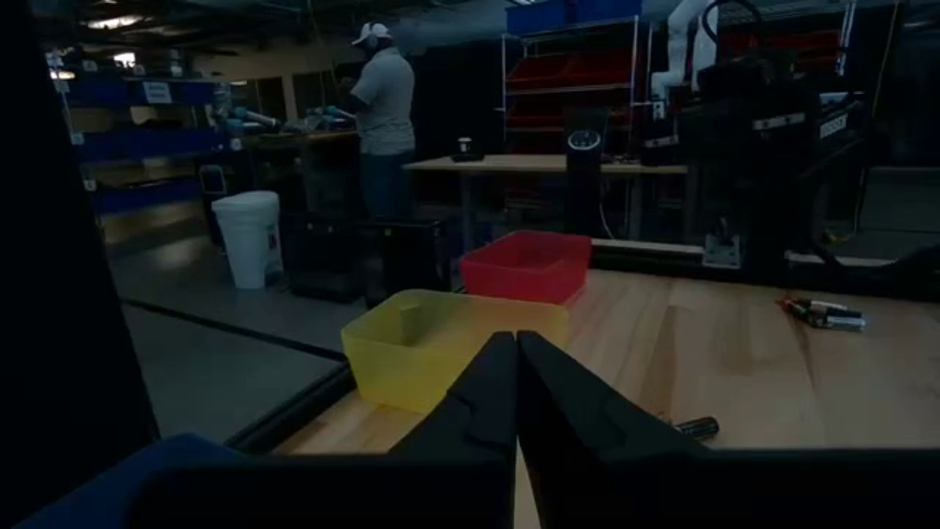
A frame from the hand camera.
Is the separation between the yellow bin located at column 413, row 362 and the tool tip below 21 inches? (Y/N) Y
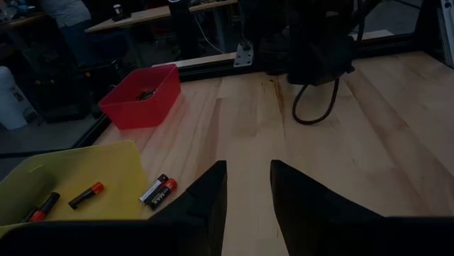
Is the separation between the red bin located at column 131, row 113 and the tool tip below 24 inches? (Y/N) Y
